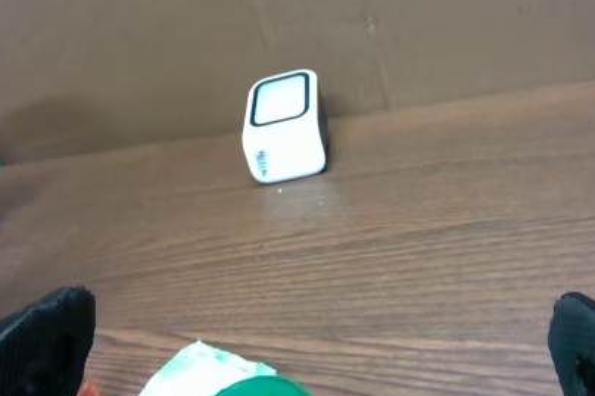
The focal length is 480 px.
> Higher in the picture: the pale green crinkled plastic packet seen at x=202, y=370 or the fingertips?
the fingertips
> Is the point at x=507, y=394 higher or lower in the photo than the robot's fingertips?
lower
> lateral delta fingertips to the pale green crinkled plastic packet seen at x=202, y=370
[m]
0.076 to the left
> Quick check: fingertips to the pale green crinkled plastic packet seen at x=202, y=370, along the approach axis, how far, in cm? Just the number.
13.5
